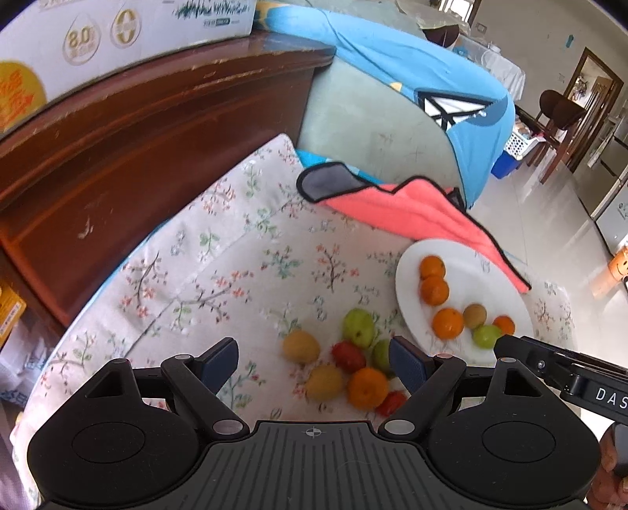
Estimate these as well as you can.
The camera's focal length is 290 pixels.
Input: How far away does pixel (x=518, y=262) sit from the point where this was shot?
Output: 16.3 inches.
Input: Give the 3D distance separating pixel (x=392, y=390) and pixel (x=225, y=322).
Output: 6.2 inches.
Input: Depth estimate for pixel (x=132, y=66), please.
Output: 5.9 inches.
